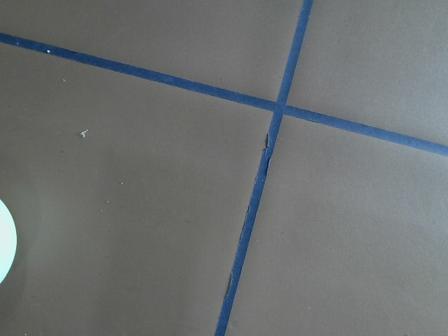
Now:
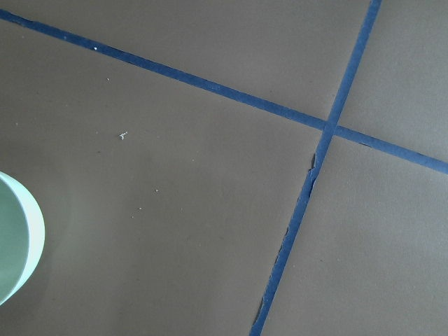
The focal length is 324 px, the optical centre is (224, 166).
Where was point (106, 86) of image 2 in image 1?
[62, 87]
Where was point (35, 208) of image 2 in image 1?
[4, 212]
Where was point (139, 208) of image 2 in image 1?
[106, 201]
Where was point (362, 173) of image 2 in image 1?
[312, 148]
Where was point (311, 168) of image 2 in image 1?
[266, 147]
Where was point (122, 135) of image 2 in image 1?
[83, 133]
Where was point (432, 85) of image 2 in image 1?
[371, 60]
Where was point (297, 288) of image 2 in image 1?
[262, 261]
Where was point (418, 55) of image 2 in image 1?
[356, 33]
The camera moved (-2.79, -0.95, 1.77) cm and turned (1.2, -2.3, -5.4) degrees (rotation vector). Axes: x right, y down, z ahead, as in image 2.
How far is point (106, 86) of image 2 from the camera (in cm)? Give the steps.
Match in image 1: (62, 87)
Lens distortion: small
Corrected for the turn = (62, 87) rotated by (-1.2, 2.3, 5.4) degrees = (86, 82)
Parallax in x = 86 - 106 = -20 px
Pixels from centre = 86 - 224 = -138 px
Depth = (focal length * move right - pixels from centre * move ahead) / parallax = (324 * (-2.79) - (-138) * 1.77) / (-20) = (-903.96 - (-244.26)) / (-20) = -659.7 / (-20) = 33.0 cm
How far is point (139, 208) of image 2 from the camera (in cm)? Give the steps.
Match in image 1: (106, 201)
Lens distortion: small
Corrected for the turn = (106, 201) rotated by (-1.2, 2.3, 5.4) degrees = (117, 197)
Parallax in x = 117 - 139 = -22 px
Pixels from centre = 117 - 224 = -107 px
Depth = (focal length * move right - pixels from centre * move ahead) / parallax = (324 * (-2.79) - (-107) * 1.77) / (-22) = (-903.96 - (-189.39)) / (-22) = -714.57 / (-22) = 32.5 cm
